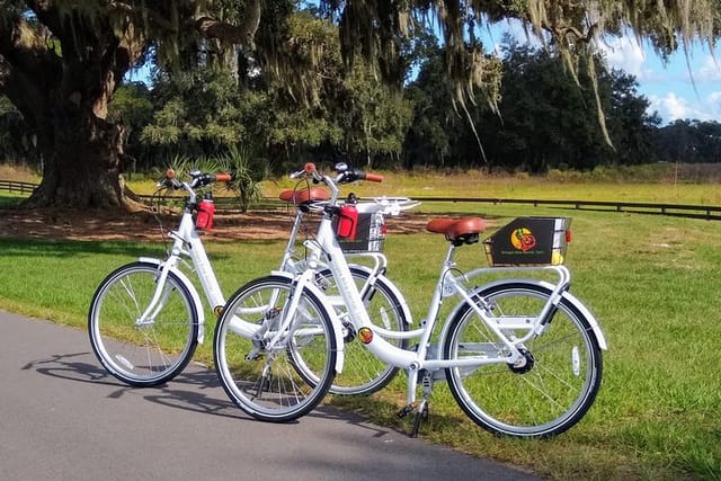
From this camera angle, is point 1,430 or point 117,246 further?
point 117,246

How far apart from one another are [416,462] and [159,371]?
2488 millimetres

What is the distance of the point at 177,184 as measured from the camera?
5.55 metres

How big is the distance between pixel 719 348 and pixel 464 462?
138 inches

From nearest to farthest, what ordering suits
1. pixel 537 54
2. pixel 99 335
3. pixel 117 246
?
1. pixel 99 335
2. pixel 117 246
3. pixel 537 54

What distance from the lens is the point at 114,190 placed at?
922 inches

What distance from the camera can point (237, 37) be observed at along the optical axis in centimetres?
1661

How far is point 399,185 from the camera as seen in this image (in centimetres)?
5650

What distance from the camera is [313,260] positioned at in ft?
16.3

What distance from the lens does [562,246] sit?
434 centimetres

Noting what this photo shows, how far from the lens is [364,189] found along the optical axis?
145 feet

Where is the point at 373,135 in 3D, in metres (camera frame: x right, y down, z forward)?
(0.88, -7.15, 55.19)

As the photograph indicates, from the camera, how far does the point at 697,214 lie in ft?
93.8

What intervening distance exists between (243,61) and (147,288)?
19298mm

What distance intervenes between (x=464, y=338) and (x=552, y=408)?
62cm

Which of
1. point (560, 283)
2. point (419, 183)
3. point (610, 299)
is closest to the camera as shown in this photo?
point (560, 283)

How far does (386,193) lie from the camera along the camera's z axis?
4738cm

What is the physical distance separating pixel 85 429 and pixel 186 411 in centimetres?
63

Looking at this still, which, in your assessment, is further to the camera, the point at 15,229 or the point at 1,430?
the point at 15,229

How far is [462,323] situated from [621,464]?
1.10 metres

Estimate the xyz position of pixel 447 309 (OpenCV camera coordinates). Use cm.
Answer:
(93, 73, 862)

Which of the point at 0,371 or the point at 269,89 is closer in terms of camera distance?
the point at 0,371

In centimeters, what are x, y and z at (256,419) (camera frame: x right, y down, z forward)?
(-63, 108, 489)
